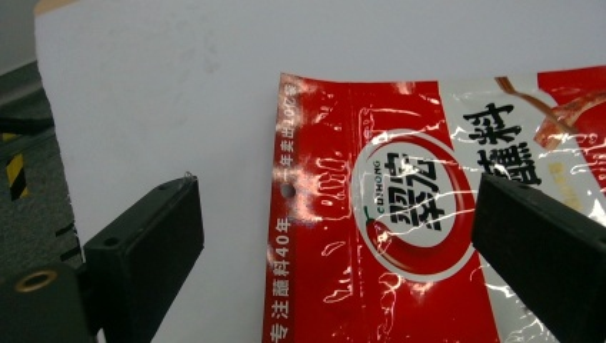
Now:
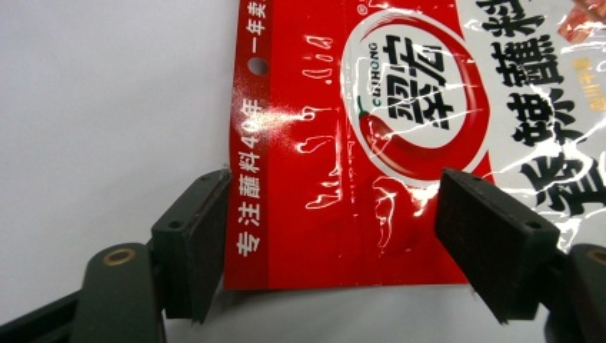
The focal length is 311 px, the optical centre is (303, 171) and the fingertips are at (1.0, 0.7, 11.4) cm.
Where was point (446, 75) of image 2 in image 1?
[438, 182]
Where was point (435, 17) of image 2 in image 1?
[428, 133]
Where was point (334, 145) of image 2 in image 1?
[346, 248]
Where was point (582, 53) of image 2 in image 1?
[556, 159]
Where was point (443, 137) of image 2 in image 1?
[437, 237]
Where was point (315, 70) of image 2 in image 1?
[331, 187]
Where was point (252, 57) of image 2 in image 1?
[283, 182]
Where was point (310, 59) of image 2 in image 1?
[327, 178]
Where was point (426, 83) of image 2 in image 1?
[421, 191]
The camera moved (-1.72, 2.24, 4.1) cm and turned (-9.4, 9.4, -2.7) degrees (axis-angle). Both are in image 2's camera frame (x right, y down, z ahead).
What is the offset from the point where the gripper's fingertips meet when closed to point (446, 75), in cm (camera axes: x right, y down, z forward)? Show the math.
In image 1: (438, 182)
Lens distortion: small
With the camera's turn undone = (438, 182) rotated by (9.4, -9.4, 2.7) degrees = (382, 136)
Parallax in x = 382 - 446 = -64 px
Pixels from centre = 382 - 303 = 79 px
Depth = (focal length * move right - pixels from centre * move ahead) / parallax = (311 * (-1.72) - 79 * 4.1) / (-64) = (-534.92 - 323.9) / (-64) = -858.82 / (-64) = 13.4 cm
Right of the camera = (x - centre x) * depth / focal length = (446 - 303) * 13.4 / 311 = 6.2 cm
Down from the camera = (y - centre y) * depth / focal length = (75 - 171) * 13.4 / 311 = -4.1 cm
From the fingertips = (right, down, depth) - fingertips = (6.2, -4.1, 13.4) - (1.0, 0.7, 11.4) = (5.2, -4.8, 2.0) cm
Between the fingers? no
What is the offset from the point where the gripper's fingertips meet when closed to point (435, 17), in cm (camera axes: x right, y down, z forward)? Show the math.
In image 1: (428, 133)
Lens distortion: small
With the camera's turn undone = (428, 133) rotated by (9.4, -9.4, 2.7) degrees = (378, 88)
Parallax in y = 88 - 17 = 71 px
Pixels from centre = 88 - 171 = -83 px
Depth = (focal length * move down - pixels from centre * move ahead) / parallax = (311 * 2.24 - (-83) * 4.1) / 71 = (696.64 - (-340.3)) / 71 = 1036.94 / 71 = 14.6 cm
Right of the camera = (x - centre x) * depth / focal length = (435 - 303) * 14.6 / 311 = 6.2 cm
Down from the camera = (y - centre y) * depth / focal length = (17 - 171) * 14.6 / 311 = -7.2 cm
From the fingertips = (right, down, depth) - fingertips = (6.2, -7.2, 14.6) - (1.0, 0.7, 11.4) = (5.2, -7.9, 3.2) cm
Between the fingers? no
